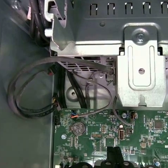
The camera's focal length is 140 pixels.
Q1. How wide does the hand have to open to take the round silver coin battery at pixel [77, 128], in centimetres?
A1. 2.2 cm

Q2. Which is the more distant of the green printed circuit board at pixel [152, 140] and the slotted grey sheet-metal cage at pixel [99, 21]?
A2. the green printed circuit board

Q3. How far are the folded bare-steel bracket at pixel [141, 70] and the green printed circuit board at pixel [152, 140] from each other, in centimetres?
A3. 12.9 cm

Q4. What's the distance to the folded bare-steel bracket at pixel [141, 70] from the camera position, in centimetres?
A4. 13.0 cm

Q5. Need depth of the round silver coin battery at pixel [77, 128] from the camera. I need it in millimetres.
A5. 213 mm

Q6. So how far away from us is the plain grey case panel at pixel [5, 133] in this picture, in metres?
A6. 0.115 m

